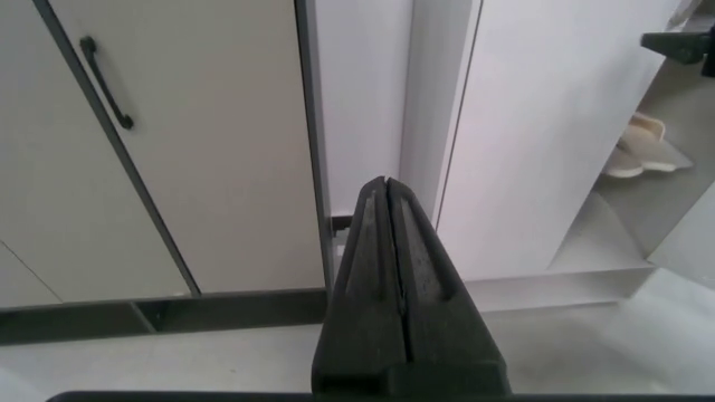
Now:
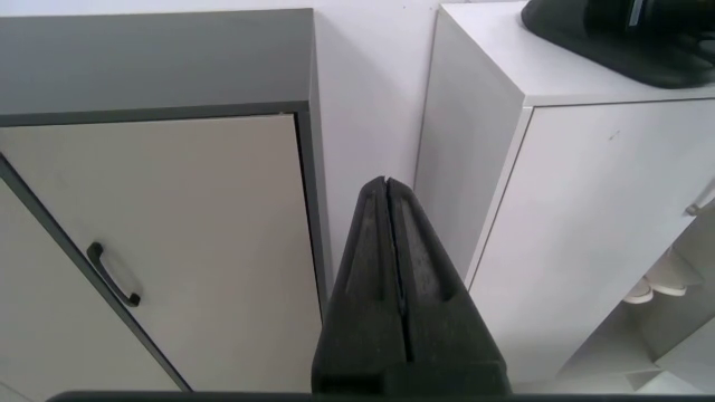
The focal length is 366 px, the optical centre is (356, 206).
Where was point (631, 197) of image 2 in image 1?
out of view
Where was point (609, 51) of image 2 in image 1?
out of view
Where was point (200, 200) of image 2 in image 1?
out of view
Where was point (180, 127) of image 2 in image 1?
out of view
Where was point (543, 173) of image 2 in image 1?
out of view
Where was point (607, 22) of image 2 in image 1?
out of view
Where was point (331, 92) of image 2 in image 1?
out of view
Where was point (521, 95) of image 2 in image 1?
out of view
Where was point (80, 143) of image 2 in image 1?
out of view
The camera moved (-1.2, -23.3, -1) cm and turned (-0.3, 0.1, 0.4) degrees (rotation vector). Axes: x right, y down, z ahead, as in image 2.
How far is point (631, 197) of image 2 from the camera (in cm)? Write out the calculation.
Match in image 1: out of view, so can't triangulate
Estimated depth: about 38.6 cm
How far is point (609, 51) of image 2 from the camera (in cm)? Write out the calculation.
Match in image 1: out of view, so can't triangulate
Estimated depth: about 35.3 cm
